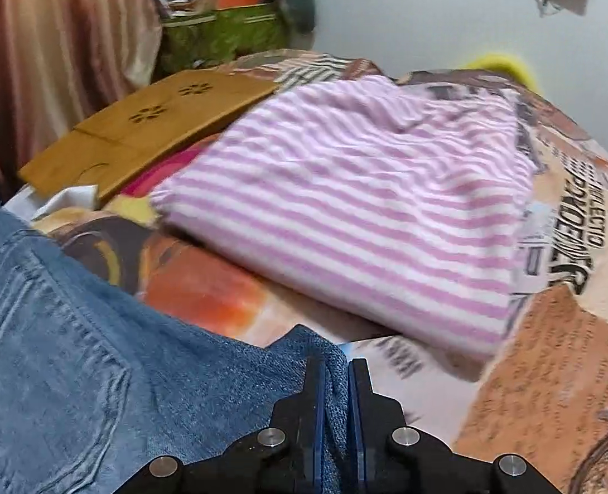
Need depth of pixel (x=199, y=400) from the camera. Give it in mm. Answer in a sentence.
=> From the viewpoint of this photo, pixel (x=199, y=400) is 122 mm away.
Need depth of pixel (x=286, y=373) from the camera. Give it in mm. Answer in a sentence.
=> From the viewpoint of this photo, pixel (x=286, y=373) is 128 mm away.
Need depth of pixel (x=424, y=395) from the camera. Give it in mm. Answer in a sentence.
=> From the viewpoint of this photo, pixel (x=424, y=395) is 163 mm away.
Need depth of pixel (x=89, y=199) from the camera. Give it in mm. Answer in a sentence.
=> From the viewpoint of this photo, pixel (x=89, y=199) is 386 mm away.
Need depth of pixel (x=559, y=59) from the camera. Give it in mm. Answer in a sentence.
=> From the viewpoint of this photo, pixel (x=559, y=59) is 901 mm away.
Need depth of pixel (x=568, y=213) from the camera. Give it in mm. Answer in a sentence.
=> From the viewpoint of this photo, pixel (x=568, y=213) is 351 mm away.
